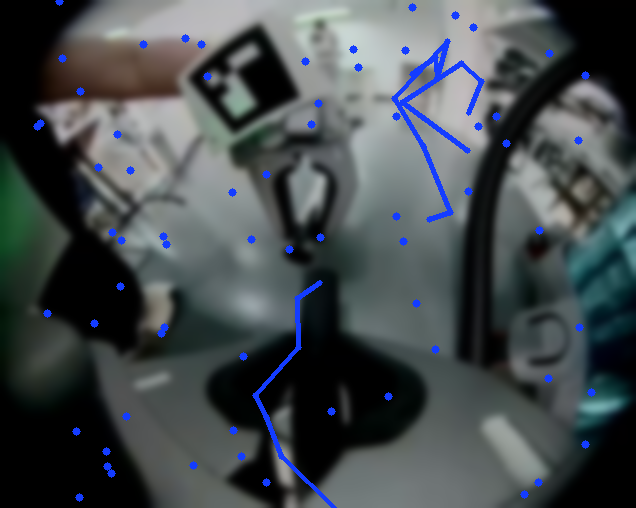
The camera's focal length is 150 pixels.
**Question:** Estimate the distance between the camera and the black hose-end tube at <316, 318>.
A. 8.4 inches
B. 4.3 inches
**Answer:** B.

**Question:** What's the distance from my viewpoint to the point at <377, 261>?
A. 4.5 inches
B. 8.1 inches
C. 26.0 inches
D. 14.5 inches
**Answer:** B.

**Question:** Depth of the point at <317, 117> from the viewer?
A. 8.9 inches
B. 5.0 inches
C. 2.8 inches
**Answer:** C.

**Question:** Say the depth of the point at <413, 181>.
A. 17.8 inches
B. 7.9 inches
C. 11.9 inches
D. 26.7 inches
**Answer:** C.

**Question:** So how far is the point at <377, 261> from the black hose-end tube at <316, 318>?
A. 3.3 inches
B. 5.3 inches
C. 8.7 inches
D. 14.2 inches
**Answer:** B.

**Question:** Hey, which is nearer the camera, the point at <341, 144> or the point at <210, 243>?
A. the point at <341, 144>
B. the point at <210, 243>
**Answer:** A.

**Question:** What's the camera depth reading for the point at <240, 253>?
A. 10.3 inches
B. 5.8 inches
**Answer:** A.

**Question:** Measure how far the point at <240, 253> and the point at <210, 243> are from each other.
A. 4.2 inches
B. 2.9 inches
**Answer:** A.

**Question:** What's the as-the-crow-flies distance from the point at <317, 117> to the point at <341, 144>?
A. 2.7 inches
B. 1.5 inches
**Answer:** B.

